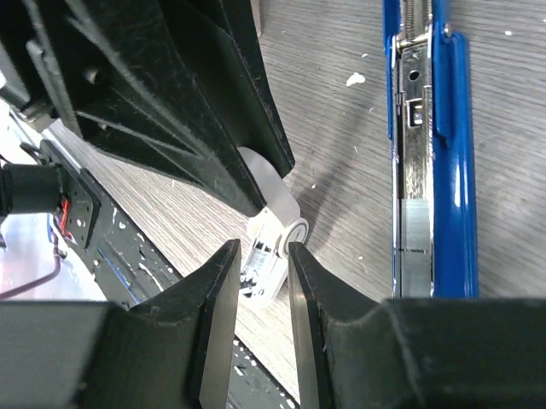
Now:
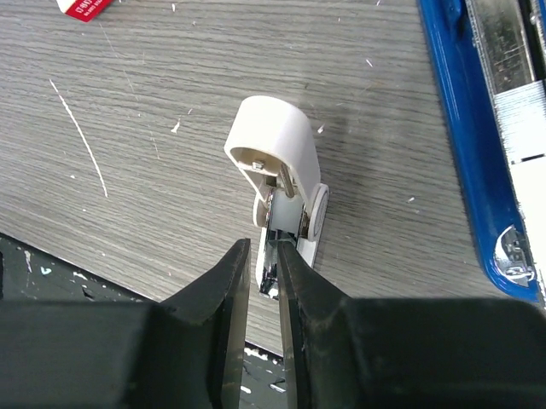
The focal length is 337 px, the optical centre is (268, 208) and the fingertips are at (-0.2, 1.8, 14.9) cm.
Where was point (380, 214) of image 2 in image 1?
[338, 261]
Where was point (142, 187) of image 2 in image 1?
[194, 189]
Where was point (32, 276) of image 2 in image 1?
[113, 227]
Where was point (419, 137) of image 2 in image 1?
[376, 213]
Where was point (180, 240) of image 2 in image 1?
[207, 234]
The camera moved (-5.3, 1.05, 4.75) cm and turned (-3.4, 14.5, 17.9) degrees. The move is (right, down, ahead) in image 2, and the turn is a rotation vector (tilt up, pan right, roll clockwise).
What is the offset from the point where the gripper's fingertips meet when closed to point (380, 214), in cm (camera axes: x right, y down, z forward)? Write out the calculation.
Same point in image 1: (338, 261)
Lens distortion: small
Without the rotation = (338, 261) rotated by (3.4, -14.5, -17.9) degrees = (262, 230)
Disparity in x = 262 - 380 = -118 px
Pixels from centre = 262 - 268 = -6 px
Depth = (focal length × move right - pixels from centre × move ahead) / disparity = (337 × (-5.3) - (-6) × 4.75) / (-118) = (-1786.1 - (-28.5)) / (-118) = -1757.6 / (-118) = 14.9 cm
Right of the camera = (x - centre x) × depth / focal length = (380 - 268) × 14.9 / 337 = 5.0 cm
Down from the camera = (y - centre y) × depth / focal length = (214 - 208) × 14.9 / 337 = 0.3 cm
From the fingertips = (right, down, depth) - fingertips = (5.0, 0.3, 14.9) - (-0.2, 1.8, 14.9) = (5.2, -1.5, 0.0) cm
Between the fingers? no
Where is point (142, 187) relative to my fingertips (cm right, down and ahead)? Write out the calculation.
Same point in image 1: (194, 189)
Lens distortion: small
Without the rotation = (194, 189) rotated by (3.4, -14.5, -17.9) degrees = (92, 207)
Disparity in x = 92 - 142 = -50 px
Pixels from centre = 92 - 268 = -176 px
Depth = (focal length × move right - pixels from centre × move ahead) / disparity = (337 × (-5.3) - (-176) × 4.75) / (-50) = (-1786.1 - (-836)) / (-50) = -950.1 / (-50) = 19.0 cm
Right of the camera = (x - centre x) × depth / focal length = (142 - 268) × 19.0 / 337 = -7.1 cm
Down from the camera = (y - centre y) × depth / focal length = (187 - 208) × 19.0 / 337 = -1.2 cm
From the fingertips = (right, down, depth) - fingertips = (-7.1, -1.2, 19.0) - (-0.2, 1.8, 14.9) = (-6.9, -3.0, 4.1) cm
Between the fingers? no
